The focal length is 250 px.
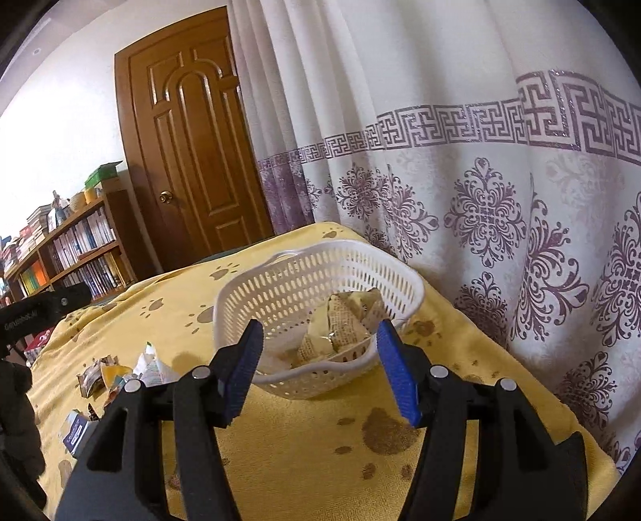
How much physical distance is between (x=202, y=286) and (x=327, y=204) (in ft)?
1.48

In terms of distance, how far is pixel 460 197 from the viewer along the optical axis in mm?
273

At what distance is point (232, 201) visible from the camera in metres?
1.31

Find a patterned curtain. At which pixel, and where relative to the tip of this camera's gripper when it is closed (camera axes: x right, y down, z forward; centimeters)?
(480, 200), offset (21.0, -11.7, 13.1)

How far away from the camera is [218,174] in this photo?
1238 mm

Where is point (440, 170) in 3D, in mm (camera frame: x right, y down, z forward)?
(147, -110, 253)

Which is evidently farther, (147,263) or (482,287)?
(147,263)

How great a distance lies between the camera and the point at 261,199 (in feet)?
4.42

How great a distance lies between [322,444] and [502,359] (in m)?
0.15

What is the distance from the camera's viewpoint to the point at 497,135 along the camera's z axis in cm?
19.7

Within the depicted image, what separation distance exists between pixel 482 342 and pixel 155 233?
62.21 inches

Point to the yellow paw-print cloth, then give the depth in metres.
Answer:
[320,432], 0.155 metres

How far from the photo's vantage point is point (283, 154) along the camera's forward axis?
93.2cm

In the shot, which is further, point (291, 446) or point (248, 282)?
point (248, 282)

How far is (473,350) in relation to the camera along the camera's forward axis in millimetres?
166

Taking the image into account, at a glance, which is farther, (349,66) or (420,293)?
(349,66)

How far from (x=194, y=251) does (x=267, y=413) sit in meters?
1.38

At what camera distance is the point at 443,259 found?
0.30 metres

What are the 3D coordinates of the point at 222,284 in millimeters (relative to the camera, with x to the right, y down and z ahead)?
(-171, 40, 417)

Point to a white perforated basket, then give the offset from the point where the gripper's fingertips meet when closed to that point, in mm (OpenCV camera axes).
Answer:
[320, 280], offset (2, -15, 162)
